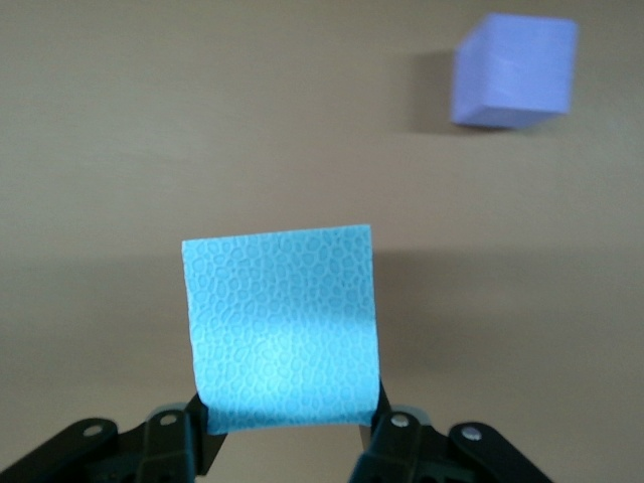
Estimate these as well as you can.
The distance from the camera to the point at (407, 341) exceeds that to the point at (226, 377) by 22.1 cm.
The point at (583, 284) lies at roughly 34.3 cm from the camera.
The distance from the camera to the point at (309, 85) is 31.4 cm.
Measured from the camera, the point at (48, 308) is 32.2 cm away.
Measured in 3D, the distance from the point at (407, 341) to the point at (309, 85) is 23.2 cm.
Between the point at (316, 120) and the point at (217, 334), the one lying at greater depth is the point at (316, 120).
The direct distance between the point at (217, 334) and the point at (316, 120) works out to 23.8 cm.
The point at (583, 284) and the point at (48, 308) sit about 46.1 cm from each other.
